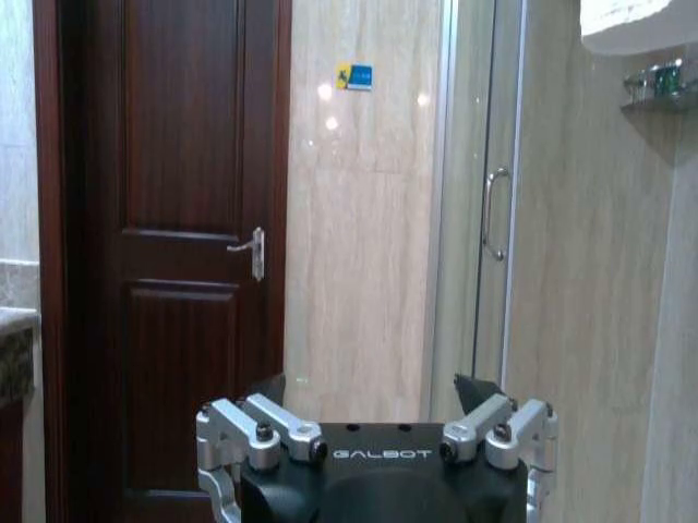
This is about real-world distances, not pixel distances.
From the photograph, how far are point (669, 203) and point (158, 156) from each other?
1837mm

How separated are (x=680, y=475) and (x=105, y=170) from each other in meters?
2.109

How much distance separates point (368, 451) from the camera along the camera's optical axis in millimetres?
125

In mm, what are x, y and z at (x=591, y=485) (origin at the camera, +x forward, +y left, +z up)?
(1366, -930, -644)

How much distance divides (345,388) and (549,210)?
2.924 ft

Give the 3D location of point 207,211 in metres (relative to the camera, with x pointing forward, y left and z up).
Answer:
(1.287, 0.530, 0.147)

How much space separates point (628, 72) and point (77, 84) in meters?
1.962

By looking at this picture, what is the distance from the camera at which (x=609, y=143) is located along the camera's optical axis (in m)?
1.304

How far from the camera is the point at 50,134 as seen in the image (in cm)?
113.2

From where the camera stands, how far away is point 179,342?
131.1 cm

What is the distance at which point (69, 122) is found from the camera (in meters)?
1.175

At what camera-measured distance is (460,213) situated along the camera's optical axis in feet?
3.875

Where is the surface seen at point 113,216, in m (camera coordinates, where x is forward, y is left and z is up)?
(1.269, 0.864, 0.133)

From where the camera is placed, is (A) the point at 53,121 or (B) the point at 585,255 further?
(B) the point at 585,255

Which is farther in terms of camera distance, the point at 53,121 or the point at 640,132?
the point at 640,132

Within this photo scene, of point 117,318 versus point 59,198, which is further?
point 117,318

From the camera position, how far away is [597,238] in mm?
1319

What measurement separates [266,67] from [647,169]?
143.9cm

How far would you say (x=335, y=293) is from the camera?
4.055 feet

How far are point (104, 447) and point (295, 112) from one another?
117.6 cm

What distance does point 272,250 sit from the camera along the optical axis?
1.200 meters
